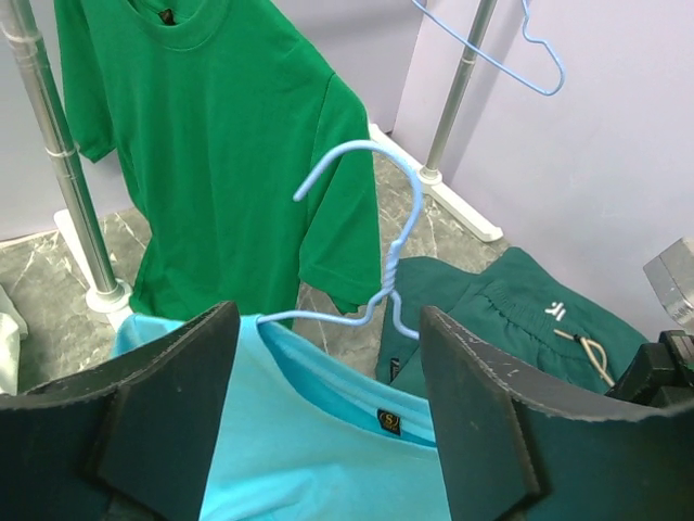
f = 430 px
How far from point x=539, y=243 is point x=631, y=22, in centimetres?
36cm
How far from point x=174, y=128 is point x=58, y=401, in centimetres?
42cm
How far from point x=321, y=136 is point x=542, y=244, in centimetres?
60cm
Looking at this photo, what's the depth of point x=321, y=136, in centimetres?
30cm
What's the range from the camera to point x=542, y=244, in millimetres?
766mm
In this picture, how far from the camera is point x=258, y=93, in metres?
0.32m
